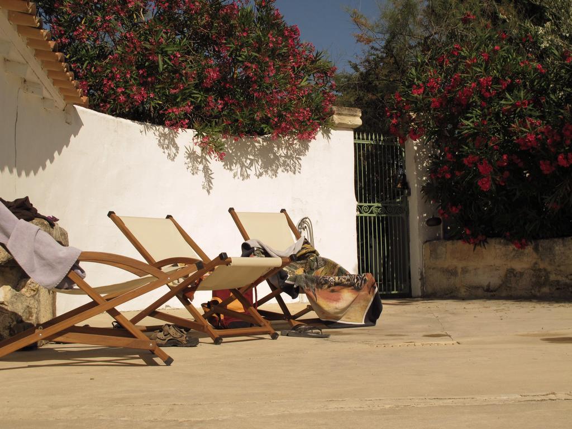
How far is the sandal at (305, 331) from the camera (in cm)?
477.3
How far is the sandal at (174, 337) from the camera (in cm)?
421.9
